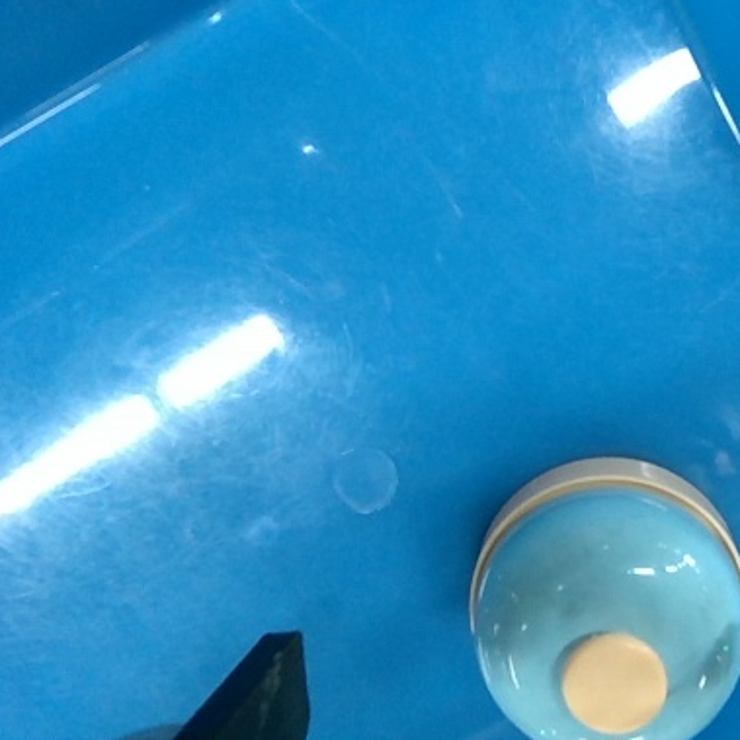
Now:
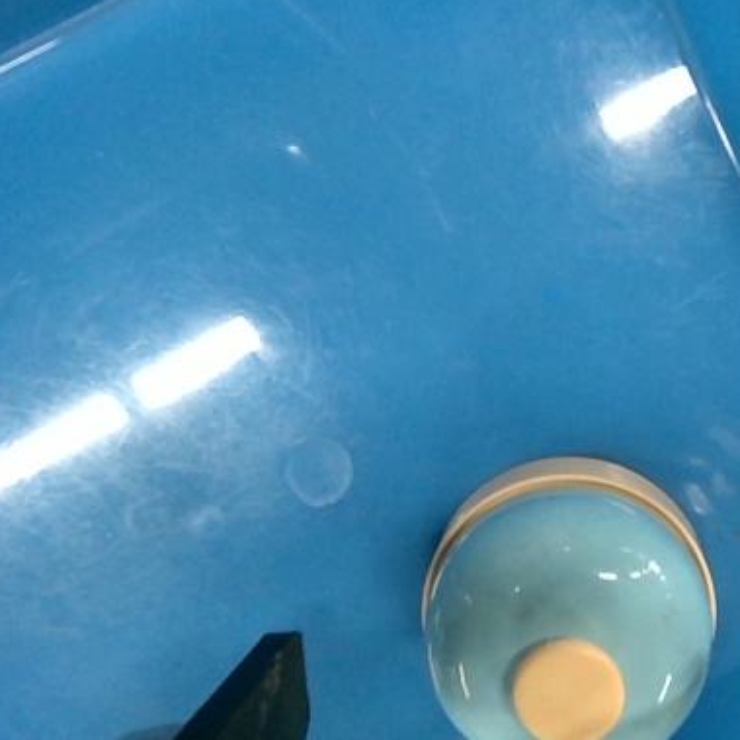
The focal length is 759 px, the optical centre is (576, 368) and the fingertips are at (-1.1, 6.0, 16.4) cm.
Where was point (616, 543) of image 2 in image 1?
[651, 540]
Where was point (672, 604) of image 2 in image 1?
[708, 595]
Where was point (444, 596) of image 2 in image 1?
[491, 595]
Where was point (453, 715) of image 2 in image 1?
[504, 706]
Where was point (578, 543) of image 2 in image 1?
[616, 542]
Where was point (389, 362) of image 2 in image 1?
[428, 374]
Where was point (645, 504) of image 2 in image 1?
[677, 501]
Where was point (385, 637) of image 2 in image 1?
[434, 634]
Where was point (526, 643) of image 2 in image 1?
[572, 638]
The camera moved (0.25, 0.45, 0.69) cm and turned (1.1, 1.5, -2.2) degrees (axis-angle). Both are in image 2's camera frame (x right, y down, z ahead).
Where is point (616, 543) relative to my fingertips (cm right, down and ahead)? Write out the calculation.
Match in image 1: (651, 540)
Lens distortion: small
Corrected for the turn = (651, 540) rotated by (-1.1, -1.5, 2.2) degrees = (624, 557)
Disparity in y = 557 - 543 = 14 px
Pixels from centre = 557 - 368 = 189 px
Depth = (focal length · move down - pixels from centre · move ahead) / disparity = (759 · 0.45 - 189 · 0.69) / 14 = (341.55 - 130.41) / 14 = 211.14 / 14 = 15.1 cm
Right of the camera = (x - centre x) · depth / focal length = (616 - 576) · 15.1 / 759 = 0.8 cm
Down from the camera = (y - centre y) · depth / focal length = (543 - 368) · 15.1 / 759 = 3.5 cm
From the fingertips = (right, down, depth) - fingertips = (0.8, 3.5, 15.1) - (-1.1, 6.0, 16.4) = (1.9, -2.5, -1.3) cm
Between the fingers? no
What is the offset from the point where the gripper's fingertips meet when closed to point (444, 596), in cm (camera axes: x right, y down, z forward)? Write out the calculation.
Match in image 1: (491, 595)
Lens distortion: small
Corrected for the turn = (491, 595) rotated by (-1.1, -1.5, 2.2) degrees = (461, 608)
Disparity in x = 461 - 444 = 17 px
Pixels from centre = 461 - 576 = -115 px
Depth = (focal length · move right - pixels from centre · move ahead) / disparity = (759 · 0.25 - (-115) · 0.69) / 17 = (189.75 - (-79.35)) / 17 = 269.1 / 17 = 15.8 cm
Right of the camera = (x - centre x) · depth / focal length = (444 - 576) · 15.8 / 759 = -2.7 cm
Down from the camera = (y - centre y) · depth / focal length = (596 - 368) · 15.8 / 759 = 4.7 cm
From the fingertips = (right, down, depth) - fingertips = (-2.7, 4.7, 15.8) - (-1.1, 6.0, 16.4) = (-1.6, -1.3, -0.6) cm
Between the fingers? maybe
